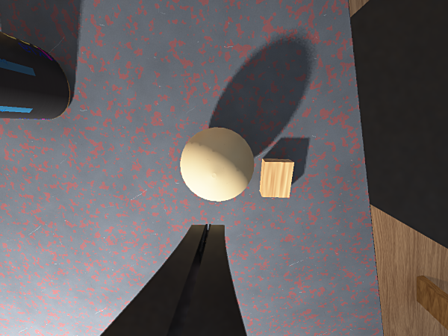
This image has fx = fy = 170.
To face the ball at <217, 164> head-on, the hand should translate 0.2 cm to the right and 2.4 cm up.
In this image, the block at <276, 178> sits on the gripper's right.
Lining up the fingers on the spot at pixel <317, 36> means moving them 9.0 cm to the right and 12.8 cm up.
